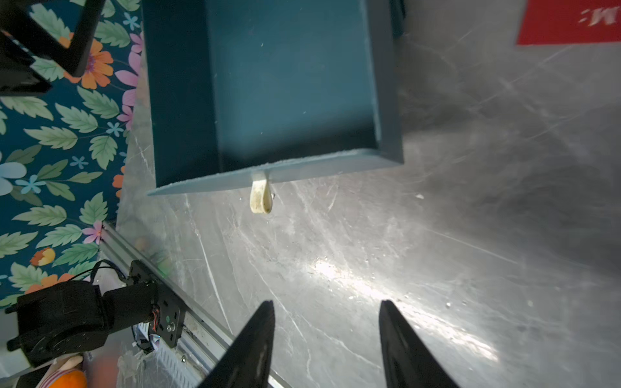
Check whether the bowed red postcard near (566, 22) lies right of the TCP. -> Yes
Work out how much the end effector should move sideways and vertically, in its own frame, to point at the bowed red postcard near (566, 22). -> 17.2 cm to the right / 11.8 cm up
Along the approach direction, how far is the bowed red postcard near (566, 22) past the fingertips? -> Roughly 12.2 cm
